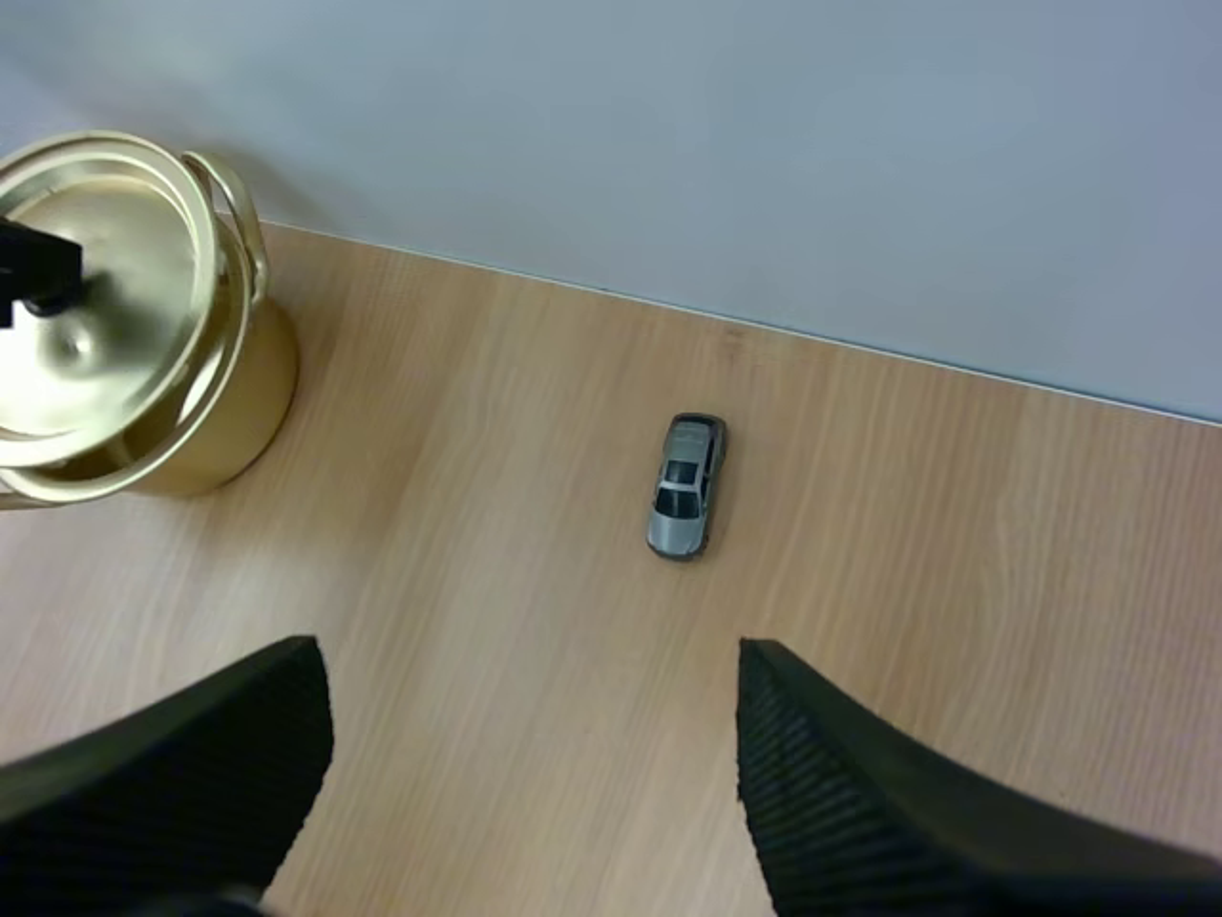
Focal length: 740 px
- gripper opening for the car seen at column 684, row 488 (meters): 0.024
- the car seen at column 684, row 488 estimated length (meters): 0.065
- depth at the pot seen at column 182, row 411 (meters): 0.335
